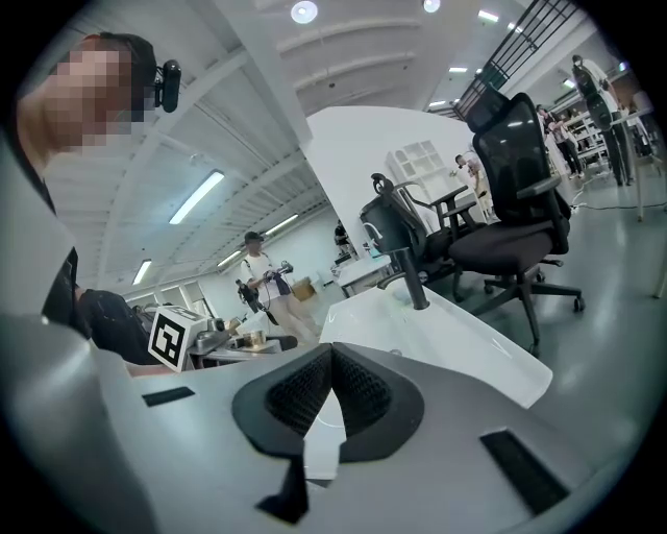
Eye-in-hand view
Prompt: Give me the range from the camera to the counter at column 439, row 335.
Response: Approx. 11.2 in.

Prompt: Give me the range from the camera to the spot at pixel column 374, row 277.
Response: Approx. 53.2 in.

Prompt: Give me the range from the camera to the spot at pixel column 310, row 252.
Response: Approx. 206.6 in.

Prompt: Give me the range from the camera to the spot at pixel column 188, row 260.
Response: Approx. 143.1 in.

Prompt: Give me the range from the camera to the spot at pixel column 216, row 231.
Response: Approx. 133.2 in.

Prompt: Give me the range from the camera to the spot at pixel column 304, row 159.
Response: Approx. 96.5 in.

